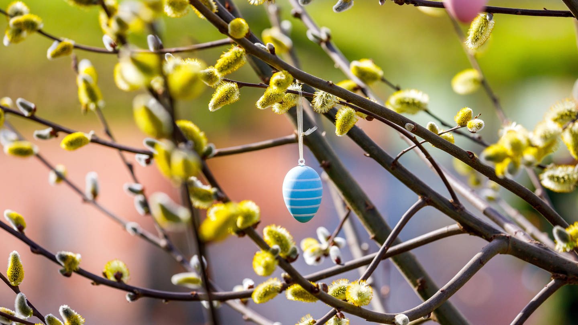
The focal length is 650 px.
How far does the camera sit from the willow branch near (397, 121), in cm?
49.2 cm
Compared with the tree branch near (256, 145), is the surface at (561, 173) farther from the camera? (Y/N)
N
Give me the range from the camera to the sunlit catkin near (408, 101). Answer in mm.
609 mm
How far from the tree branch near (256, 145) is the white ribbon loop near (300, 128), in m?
0.061 m
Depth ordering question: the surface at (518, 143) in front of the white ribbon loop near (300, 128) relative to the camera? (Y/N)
Y
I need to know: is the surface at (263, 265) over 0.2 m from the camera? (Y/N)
Y
